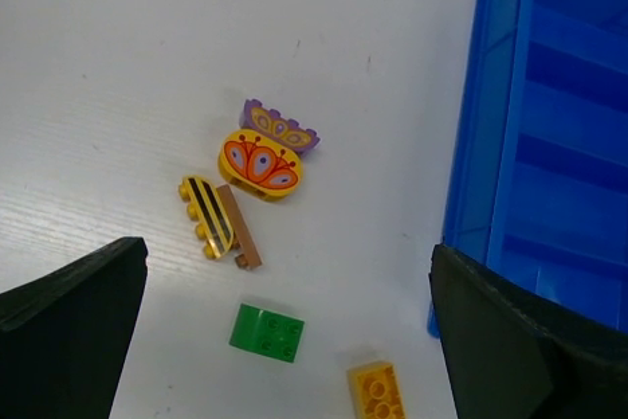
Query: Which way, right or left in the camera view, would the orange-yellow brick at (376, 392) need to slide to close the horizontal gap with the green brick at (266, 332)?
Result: left
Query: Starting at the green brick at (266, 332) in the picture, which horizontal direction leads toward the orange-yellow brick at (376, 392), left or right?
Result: right
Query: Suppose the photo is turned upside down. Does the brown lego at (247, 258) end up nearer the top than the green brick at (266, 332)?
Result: no
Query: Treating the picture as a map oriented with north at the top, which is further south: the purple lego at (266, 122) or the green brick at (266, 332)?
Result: the green brick
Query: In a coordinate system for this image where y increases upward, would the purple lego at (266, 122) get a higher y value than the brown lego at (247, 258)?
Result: yes
